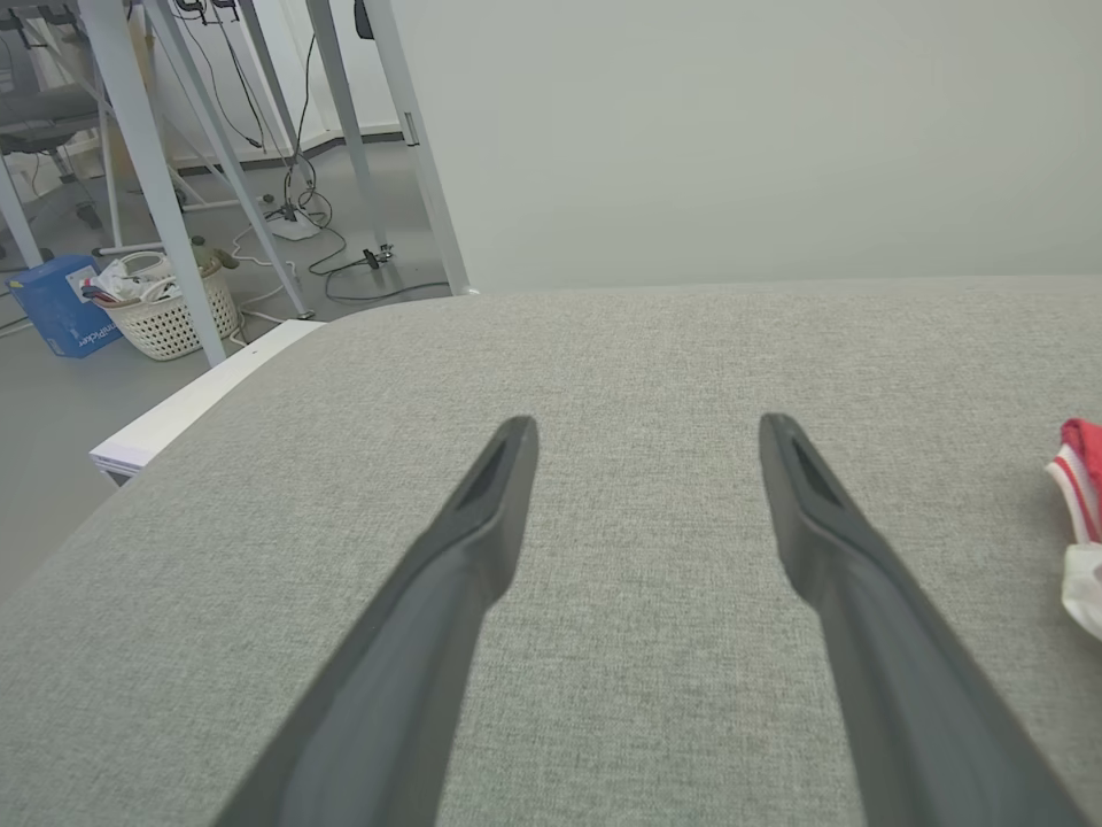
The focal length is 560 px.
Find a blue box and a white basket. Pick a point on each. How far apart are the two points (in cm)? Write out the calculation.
Blue box: at (77, 329), depth: about 130.5 cm
White basket: at (153, 323), depth: about 119.8 cm
Gap across the image: about 29.2 cm
Depth gap = 130.5 - 119.8 = 10.7 cm
Straight-line distance = sqrt(gap across the image^2 + depth gap^2) = sqrt(29.2^2 + 10.7^2) = 31.1 cm
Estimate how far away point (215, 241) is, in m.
1.932
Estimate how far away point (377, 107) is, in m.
2.529
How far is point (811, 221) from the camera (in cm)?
60.7
